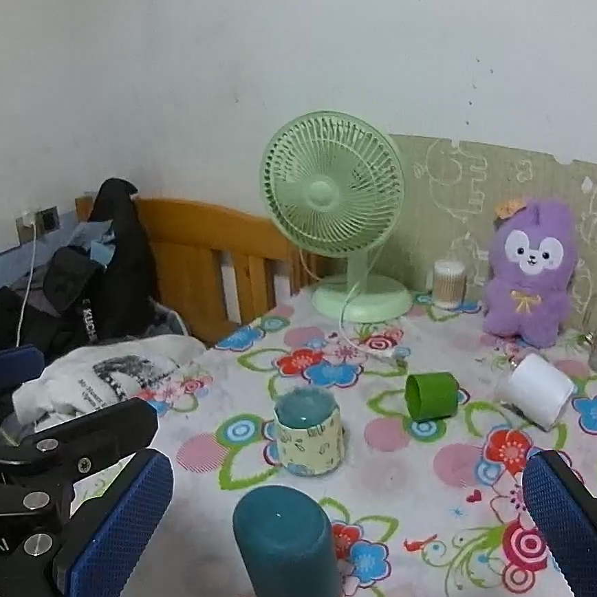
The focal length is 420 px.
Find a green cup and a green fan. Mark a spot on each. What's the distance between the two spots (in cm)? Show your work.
Green cup: at (428, 394), depth ≈ 44.9 cm
Green fan: at (333, 177), depth ≈ 54.5 cm
Difference across the image ≈ 29.6 cm
Depth difference = 54.5 − 44.9 = 9.6 cm
Distance = √(difference across the image² + depth difference²) = √(29.6² + 9.6²) = 31.1 cm
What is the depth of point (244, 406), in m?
0.493
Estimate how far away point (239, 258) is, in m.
0.939
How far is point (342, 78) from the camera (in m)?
0.678
